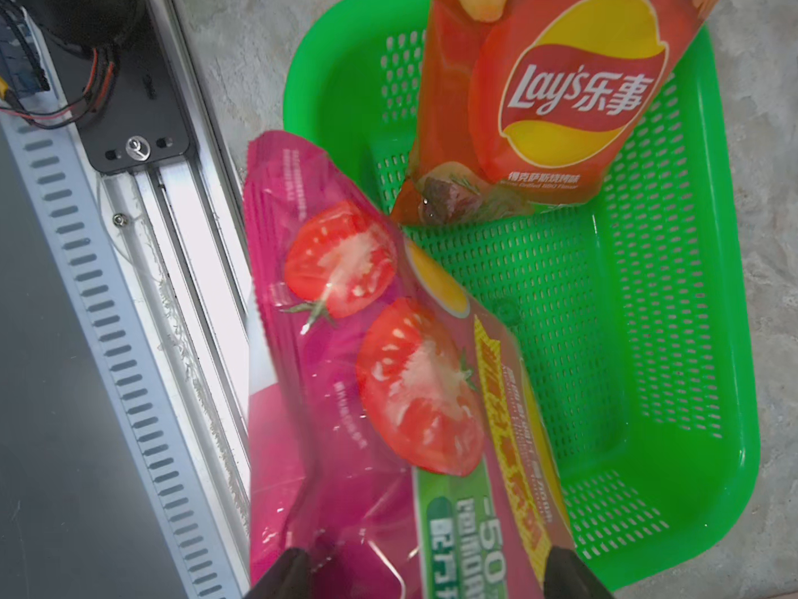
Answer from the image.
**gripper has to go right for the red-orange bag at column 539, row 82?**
Yes.

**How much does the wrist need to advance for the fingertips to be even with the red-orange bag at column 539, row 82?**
Ignoring sideways offset, the red-orange bag at column 539, row 82 is ahead of the fingertips along the tool axis by 16.6 centimetres.

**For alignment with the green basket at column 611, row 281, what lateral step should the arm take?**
The side offset from the fingertips to the green basket at column 611, row 281 works out to 16.0 centimetres right.

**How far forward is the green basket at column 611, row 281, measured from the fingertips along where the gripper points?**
Along where the gripper points, the separation between its tips and the green basket at column 611, row 281 is 26.4 centimetres.

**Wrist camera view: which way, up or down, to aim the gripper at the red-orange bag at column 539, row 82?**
In this camera frame, the fingers aim at the red-orange bag at column 539, row 82 once they move up.

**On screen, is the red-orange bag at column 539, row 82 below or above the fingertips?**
The red-orange bag at column 539, row 82 appears above the fingertips in the image.

